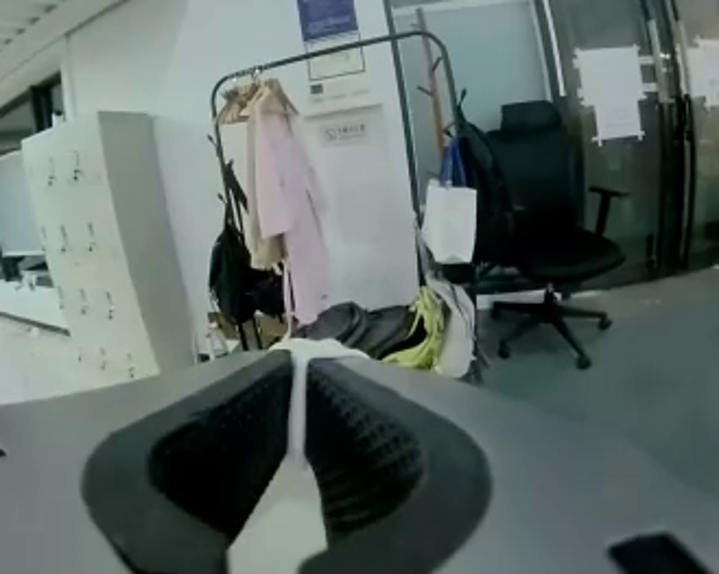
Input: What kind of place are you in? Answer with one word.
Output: Office
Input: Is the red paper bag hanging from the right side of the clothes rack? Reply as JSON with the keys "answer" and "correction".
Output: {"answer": "no", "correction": "The bag hanging from the right side of the clothes rack is white, not red."}
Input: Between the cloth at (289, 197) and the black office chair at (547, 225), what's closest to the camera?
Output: cloth
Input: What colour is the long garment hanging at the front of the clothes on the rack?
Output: Pale pink
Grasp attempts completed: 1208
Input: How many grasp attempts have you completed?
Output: 1208 grasp attempts
